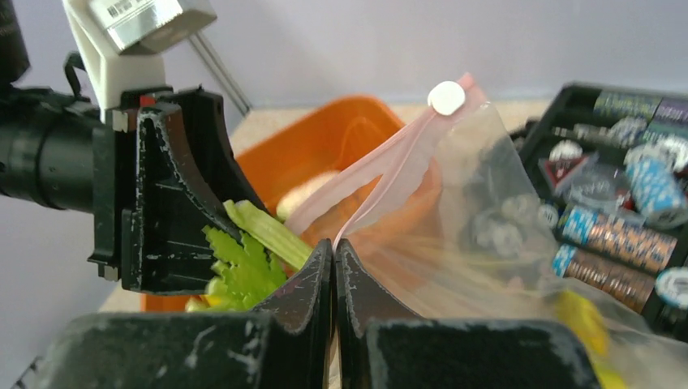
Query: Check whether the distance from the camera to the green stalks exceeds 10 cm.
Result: yes
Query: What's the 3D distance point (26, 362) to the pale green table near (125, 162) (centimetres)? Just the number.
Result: can't see any pale green table
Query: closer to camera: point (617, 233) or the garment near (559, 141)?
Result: not in view
